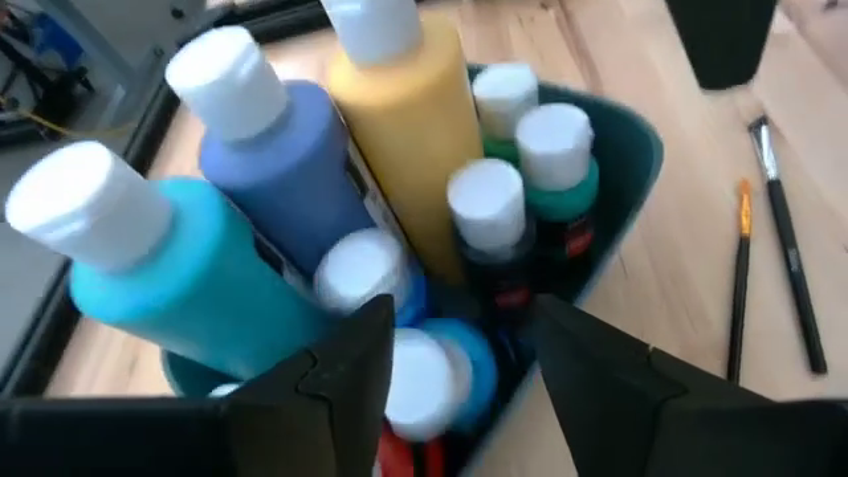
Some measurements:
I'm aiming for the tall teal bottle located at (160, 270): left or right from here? left
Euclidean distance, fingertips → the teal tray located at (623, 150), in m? 0.122 m
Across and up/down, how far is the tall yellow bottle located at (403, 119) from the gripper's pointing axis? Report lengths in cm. left: 1.8 cm, up: 4.5 cm
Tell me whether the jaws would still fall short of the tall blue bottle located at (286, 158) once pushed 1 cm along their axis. yep
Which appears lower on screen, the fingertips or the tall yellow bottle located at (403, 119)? the fingertips
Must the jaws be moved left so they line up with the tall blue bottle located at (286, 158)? yep
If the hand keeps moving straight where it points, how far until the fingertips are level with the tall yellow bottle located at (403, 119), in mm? 48 mm
